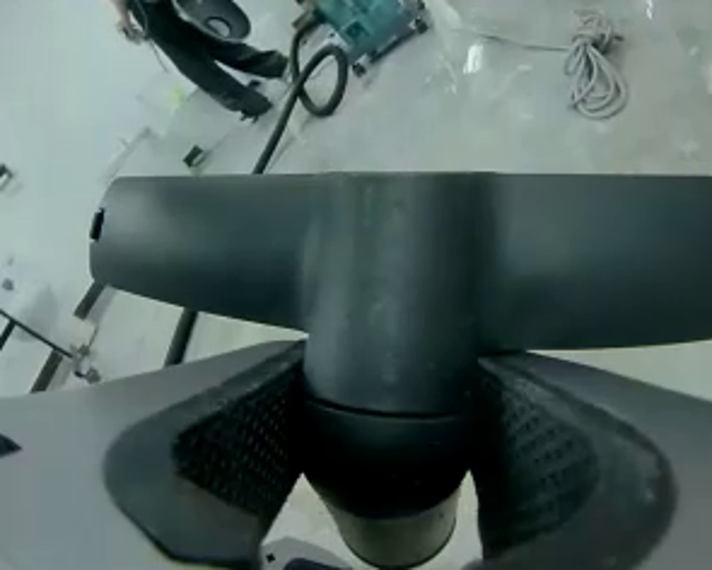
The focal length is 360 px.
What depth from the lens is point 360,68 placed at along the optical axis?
1176 millimetres

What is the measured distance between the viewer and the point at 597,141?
393 mm

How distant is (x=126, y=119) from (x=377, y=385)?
3.26 metres

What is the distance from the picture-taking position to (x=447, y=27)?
0.91 metres

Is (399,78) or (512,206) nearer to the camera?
(512,206)

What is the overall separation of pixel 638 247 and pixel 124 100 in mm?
3354

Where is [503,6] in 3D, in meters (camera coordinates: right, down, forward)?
(0.404, -0.737, 0.742)

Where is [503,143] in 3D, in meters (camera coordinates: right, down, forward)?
(0.235, -0.215, 0.518)

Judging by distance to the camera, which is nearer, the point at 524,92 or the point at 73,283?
the point at 524,92

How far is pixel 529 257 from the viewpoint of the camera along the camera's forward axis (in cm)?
9.6

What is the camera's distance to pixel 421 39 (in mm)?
998

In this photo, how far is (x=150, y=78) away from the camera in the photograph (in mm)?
2537

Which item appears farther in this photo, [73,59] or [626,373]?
[73,59]

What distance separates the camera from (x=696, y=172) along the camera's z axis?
0.28 metres

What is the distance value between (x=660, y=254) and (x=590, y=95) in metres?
0.49

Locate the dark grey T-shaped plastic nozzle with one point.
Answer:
(457,254)

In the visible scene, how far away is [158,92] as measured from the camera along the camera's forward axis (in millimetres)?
2332

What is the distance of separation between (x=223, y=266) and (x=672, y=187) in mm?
139
